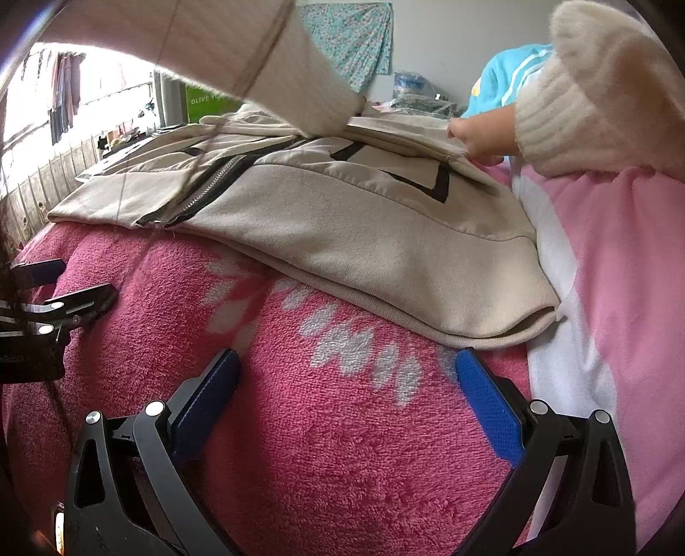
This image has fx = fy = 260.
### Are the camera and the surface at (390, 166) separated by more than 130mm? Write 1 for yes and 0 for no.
1

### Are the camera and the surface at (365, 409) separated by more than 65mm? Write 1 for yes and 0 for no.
1

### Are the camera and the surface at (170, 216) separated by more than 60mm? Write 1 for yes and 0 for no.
1

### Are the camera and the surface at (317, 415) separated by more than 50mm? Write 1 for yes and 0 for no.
1

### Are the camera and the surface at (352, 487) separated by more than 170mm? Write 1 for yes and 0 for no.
0

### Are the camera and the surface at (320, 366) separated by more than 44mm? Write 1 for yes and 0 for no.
1

